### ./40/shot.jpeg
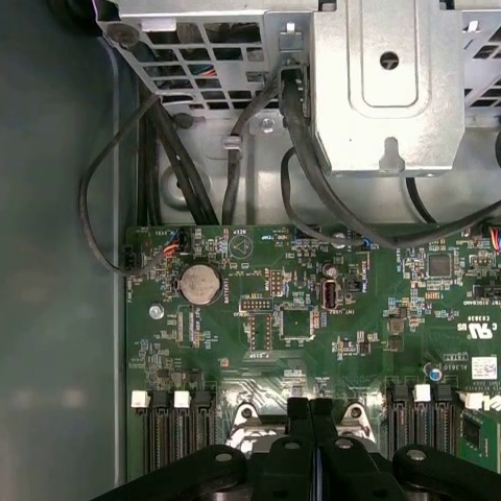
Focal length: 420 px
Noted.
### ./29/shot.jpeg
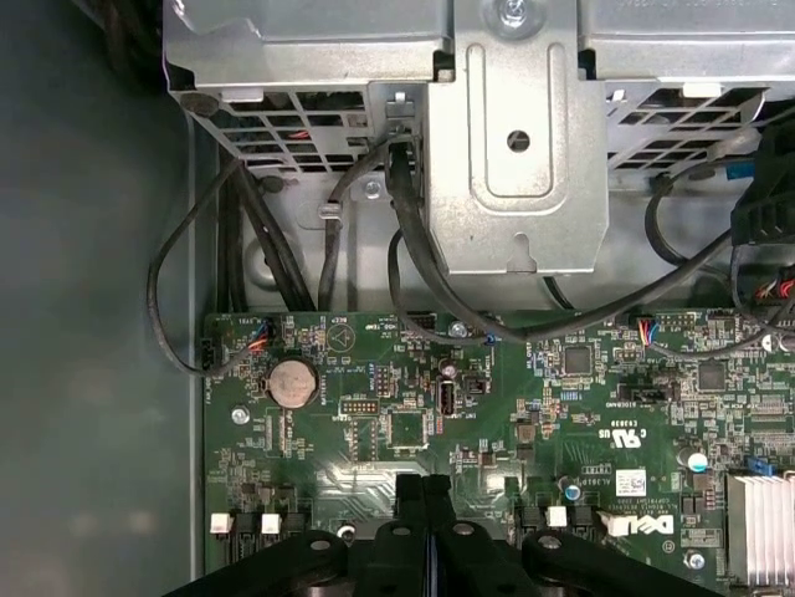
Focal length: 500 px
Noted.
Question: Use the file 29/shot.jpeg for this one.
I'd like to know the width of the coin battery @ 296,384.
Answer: I'd estimate 2.2 centimeters.

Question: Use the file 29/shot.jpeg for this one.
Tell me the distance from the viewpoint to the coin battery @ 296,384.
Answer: It's roughly 20.7 centimeters from the lens.

